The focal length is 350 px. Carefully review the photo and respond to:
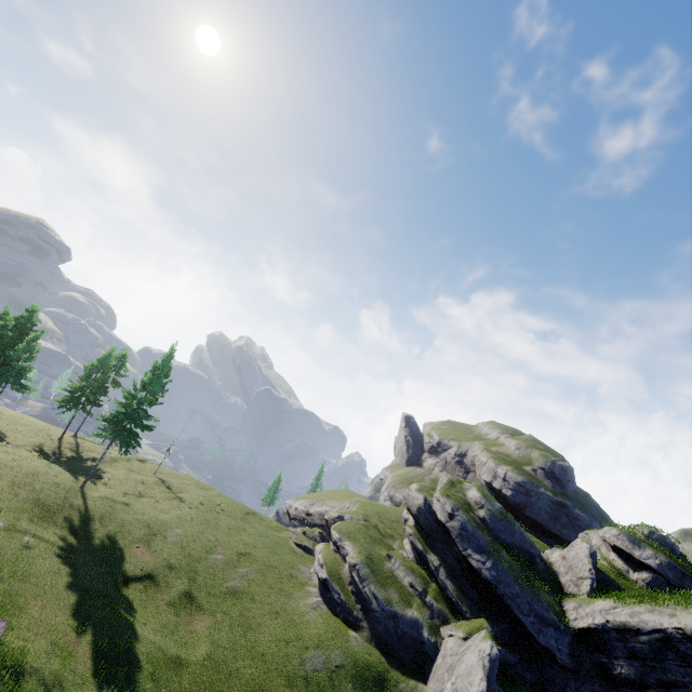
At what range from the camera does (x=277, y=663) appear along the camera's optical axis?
80.3 ft

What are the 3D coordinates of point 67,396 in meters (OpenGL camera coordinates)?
(-34.53, -6.23, -42.91)

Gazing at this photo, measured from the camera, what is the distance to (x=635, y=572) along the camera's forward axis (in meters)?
31.4

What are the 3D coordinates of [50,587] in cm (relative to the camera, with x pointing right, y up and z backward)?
(-1739, -1421, -2034)

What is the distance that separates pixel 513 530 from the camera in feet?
108

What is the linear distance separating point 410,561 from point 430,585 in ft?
9.02

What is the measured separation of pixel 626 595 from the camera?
2608 centimetres

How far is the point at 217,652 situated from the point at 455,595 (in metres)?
20.4

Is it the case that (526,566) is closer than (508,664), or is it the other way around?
(508,664)

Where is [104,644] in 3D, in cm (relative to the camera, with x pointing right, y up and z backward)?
(-1307, -1617, -1872)

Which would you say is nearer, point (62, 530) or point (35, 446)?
point (62, 530)

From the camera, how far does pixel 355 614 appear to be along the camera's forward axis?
3028 cm

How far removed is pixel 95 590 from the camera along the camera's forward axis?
22.2 m

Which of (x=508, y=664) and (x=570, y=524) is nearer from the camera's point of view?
(x=508, y=664)

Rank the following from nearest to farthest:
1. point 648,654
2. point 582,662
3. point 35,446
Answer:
1. point 648,654
2. point 582,662
3. point 35,446

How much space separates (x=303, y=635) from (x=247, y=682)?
5.86m

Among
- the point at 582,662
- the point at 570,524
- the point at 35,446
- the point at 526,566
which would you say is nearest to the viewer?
the point at 582,662

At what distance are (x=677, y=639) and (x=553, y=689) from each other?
419 inches

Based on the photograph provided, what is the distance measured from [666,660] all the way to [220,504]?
44182mm

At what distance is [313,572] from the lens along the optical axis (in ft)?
120

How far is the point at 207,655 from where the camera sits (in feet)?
75.5

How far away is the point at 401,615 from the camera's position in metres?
29.8

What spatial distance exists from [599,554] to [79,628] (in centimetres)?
4301
